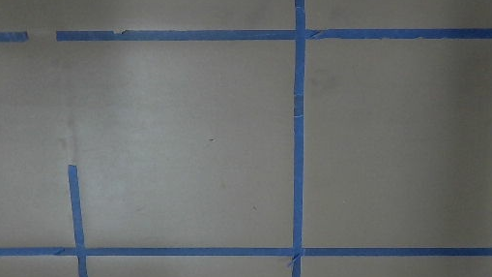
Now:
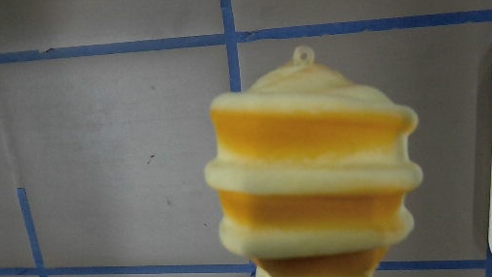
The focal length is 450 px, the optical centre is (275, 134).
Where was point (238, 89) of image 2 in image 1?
[301, 81]
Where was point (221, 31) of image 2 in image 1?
[293, 27]
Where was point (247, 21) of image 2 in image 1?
[317, 21]
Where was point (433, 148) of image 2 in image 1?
[468, 145]
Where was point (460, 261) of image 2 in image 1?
[482, 249]
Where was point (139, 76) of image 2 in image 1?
[210, 64]
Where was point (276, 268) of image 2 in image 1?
moved
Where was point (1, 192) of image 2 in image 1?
[50, 168]
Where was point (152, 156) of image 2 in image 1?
[211, 140]
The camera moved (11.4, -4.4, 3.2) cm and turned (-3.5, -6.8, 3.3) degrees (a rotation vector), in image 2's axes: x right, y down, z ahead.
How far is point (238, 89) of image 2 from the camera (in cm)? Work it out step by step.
Match in image 1: (301, 81)
Lens distortion: small
Corrected for the turn = (301, 81) rotated by (3.5, 6.8, -3.3) degrees = (352, 49)
Parallax in x = 352 - 238 = 114 px
Pixels from centre = 352 - 275 = 77 px
Depth = (focal length * move right - pixels from centre * move ahead) / parallax = (450 * 11.4 - 77 * 3.2) / 114 = (5130 - 246.4) / 114 = 4883.6 / 114 = 42.8 cm
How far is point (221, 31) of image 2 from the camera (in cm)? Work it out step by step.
Match in image 1: (293, 27)
Lens distortion: small
Corrected for the turn = (293, 27) rotated by (3.5, 6.8, -3.3) degrees = (341, -6)
Parallax in x = 341 - 221 = 120 px
Pixels from centre = 341 - 275 = 66 px
Depth = (focal length * move right - pixels from centre * move ahead) / parallax = (450 * 11.4 - 66 * 3.2) / 120 = (5130 - 211.2) / 120 = 4918.8 / 120 = 41.0 cm
